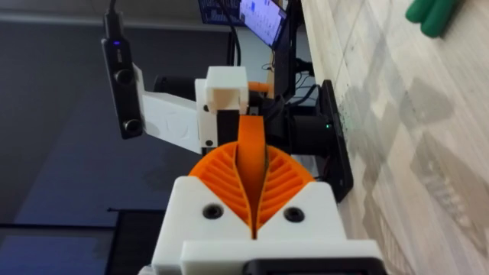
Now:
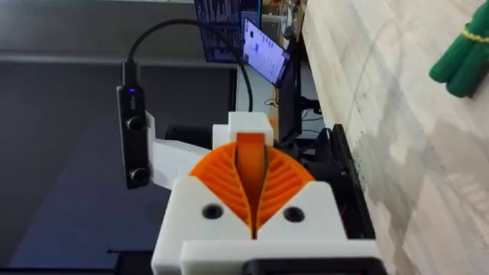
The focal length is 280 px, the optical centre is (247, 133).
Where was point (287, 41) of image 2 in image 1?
[286, 2]
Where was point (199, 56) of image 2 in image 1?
[194, 17]
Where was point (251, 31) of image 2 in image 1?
out of view
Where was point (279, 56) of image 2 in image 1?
[275, 15]
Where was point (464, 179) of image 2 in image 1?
[430, 118]
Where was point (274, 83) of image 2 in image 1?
[271, 45]
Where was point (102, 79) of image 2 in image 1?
[96, 41]
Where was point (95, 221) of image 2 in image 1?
[95, 182]
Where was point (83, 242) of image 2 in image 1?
[84, 201]
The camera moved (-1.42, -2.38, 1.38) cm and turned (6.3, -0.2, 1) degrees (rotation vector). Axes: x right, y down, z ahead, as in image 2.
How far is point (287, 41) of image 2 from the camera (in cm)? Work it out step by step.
Match in image 1: (286, 2)
Lens distortion: small
Without the rotation = (286, 2) rotated by (-6.3, 0.2, -1) degrees = (283, 37)
Shift in x = 283 - 287 = -4 px, too small to triangulate
Depth ≈ 112.8 cm
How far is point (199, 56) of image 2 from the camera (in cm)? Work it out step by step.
Match in image 1: (194, 17)
Lens distortion: small
Without the rotation = (194, 17) rotated by (-6.3, 0.2, -1) degrees = (195, 53)
Shift in x = 195 - 199 = -4 px, too small to triangulate
Depth ≈ 203.7 cm
